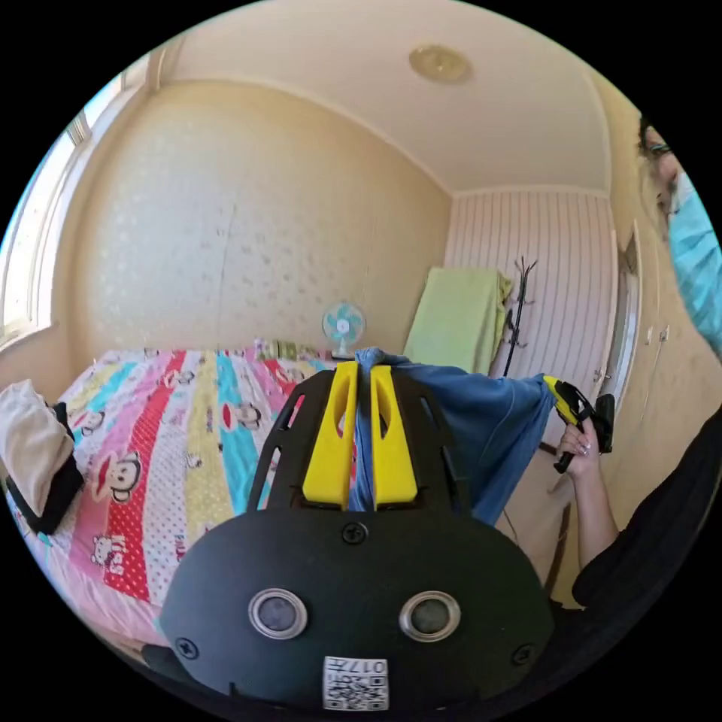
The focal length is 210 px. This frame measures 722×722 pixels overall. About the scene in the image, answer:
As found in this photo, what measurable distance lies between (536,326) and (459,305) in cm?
84.7

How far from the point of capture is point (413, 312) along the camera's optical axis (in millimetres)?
2473

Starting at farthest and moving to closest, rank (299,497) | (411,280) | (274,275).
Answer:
(411,280) → (274,275) → (299,497)

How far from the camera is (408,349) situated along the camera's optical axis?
8.220 ft

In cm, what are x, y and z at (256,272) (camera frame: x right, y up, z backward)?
(-84.9, 75.7, -144.7)

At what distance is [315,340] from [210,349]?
3.054 feet

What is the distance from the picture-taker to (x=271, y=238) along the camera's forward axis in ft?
4.600

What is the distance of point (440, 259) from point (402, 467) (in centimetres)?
296.1

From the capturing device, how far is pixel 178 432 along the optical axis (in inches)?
21.97

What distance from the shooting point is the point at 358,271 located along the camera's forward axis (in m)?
1.937

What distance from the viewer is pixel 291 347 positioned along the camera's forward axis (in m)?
1.677

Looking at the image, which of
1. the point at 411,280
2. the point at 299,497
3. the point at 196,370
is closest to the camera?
the point at 299,497

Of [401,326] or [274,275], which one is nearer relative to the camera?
[274,275]

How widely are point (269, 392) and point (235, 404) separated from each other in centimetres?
21.4

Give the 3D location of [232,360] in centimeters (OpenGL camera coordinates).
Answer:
(-93.3, 5.8, -132.4)

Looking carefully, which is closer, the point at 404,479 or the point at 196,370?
the point at 404,479

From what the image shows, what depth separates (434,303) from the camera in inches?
89.20

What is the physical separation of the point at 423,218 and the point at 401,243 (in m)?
0.512

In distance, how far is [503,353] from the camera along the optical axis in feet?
6.587

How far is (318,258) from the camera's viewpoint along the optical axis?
5.526 ft

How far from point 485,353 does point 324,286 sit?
171.5cm

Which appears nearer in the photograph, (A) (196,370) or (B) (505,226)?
(A) (196,370)

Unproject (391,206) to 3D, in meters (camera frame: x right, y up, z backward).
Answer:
(0.283, 1.717, -1.853)
